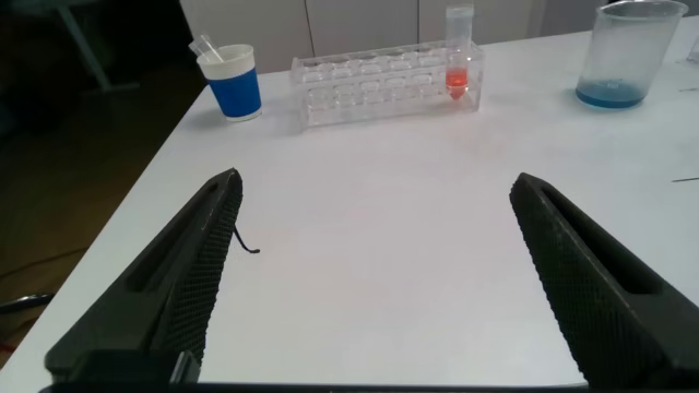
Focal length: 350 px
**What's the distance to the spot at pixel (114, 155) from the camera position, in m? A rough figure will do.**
Maybe 2.10m.

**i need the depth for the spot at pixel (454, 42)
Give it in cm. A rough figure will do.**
The depth is 43cm.

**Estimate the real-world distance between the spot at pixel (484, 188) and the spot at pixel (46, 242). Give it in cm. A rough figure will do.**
Best guess: 191cm.

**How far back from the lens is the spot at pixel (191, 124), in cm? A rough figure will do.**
Looks like 53cm.

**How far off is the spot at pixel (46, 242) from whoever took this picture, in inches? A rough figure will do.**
Somewhere near 61in.

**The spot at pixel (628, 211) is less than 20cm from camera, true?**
No.

